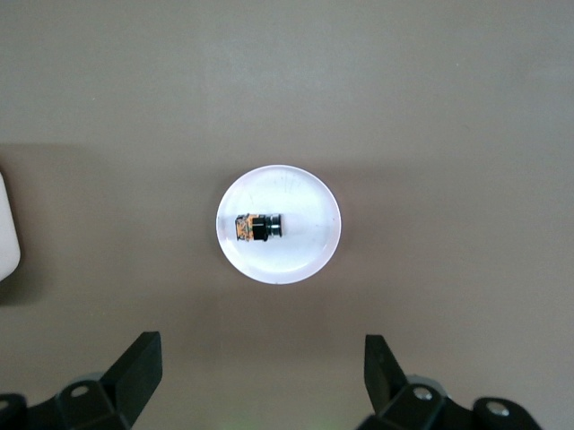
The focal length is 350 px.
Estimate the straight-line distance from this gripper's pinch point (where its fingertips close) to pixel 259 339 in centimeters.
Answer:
45.5

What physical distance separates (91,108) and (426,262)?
0.56 meters

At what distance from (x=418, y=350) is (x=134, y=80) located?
2.044 ft

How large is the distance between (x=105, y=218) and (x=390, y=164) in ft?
1.45

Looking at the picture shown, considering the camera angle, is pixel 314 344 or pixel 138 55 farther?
pixel 314 344

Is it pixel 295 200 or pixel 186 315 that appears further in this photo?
pixel 186 315

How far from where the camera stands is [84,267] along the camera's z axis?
0.55 meters

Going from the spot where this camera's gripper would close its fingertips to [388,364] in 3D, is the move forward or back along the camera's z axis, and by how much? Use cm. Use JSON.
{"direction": "back", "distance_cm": 4.3}

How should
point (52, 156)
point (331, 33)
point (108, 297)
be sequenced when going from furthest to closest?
point (108, 297) > point (52, 156) > point (331, 33)

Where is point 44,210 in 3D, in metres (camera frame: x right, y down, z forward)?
(-0.376, -0.009, 0.527)

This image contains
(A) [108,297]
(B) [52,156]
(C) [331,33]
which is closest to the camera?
(C) [331,33]

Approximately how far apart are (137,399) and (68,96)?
19.64 inches

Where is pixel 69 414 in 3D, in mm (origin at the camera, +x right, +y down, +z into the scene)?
(-62, 55, 96)

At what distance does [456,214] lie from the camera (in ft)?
1.76

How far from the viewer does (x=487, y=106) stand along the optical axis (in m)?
0.49

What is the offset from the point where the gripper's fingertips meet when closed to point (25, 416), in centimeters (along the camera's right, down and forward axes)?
(-6.7, -0.1, -6.3)

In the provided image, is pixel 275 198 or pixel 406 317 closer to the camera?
pixel 275 198

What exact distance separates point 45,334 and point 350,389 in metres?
0.54

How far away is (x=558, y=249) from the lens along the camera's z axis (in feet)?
1.81

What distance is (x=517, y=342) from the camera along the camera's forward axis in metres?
0.60

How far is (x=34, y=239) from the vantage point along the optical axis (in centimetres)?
53.9

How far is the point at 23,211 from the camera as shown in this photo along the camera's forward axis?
0.53m

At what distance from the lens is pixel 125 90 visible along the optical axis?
1.583 ft

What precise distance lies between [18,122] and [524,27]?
0.72 m

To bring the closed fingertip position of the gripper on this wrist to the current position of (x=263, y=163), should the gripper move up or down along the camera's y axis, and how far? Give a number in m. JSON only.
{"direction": "up", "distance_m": 0.138}

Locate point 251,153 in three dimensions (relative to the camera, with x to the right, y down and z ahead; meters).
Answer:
(-0.055, -0.092, 0.508)

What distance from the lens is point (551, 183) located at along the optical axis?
20.65 inches
